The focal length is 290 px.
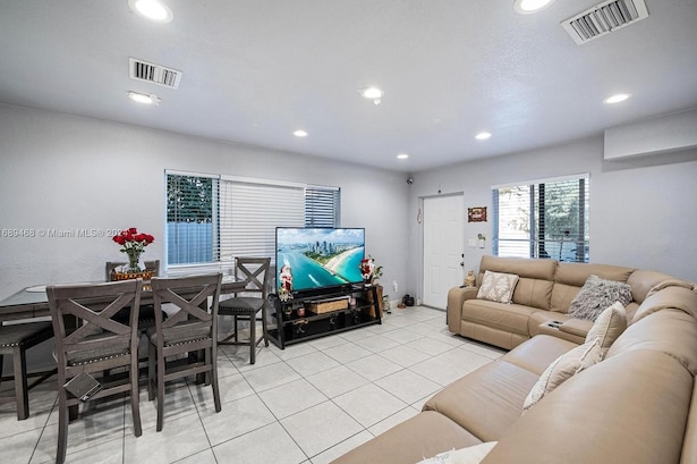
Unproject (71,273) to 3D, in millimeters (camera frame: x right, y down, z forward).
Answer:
(-2779, 423, 2923)

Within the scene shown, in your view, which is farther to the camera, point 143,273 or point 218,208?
point 218,208

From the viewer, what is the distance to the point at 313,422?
2166mm

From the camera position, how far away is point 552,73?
215cm

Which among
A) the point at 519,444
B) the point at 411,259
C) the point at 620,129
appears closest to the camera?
the point at 519,444

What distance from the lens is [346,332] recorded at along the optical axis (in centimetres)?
413

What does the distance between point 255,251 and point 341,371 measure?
2036 millimetres

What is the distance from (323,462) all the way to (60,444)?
158 cm

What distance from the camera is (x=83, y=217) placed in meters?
2.97

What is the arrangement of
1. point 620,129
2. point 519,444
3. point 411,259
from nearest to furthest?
point 519,444
point 620,129
point 411,259

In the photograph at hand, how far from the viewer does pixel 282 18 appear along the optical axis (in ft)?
5.21

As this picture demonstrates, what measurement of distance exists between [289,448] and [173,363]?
160 centimetres

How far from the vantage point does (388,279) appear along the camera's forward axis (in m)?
5.52

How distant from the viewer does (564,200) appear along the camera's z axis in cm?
390

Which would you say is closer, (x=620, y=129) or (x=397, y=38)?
(x=397, y=38)

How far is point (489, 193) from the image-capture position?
4632mm

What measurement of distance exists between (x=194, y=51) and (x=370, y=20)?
114 centimetres

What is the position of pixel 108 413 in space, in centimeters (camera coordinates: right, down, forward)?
(-185, 140, 223)

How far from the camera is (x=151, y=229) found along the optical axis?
10.9 ft

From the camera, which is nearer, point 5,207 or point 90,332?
point 90,332

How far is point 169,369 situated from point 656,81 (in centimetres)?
461

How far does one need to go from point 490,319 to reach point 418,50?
3083mm

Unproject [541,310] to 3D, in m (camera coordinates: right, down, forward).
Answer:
(2.30, 0.94, 3.53)
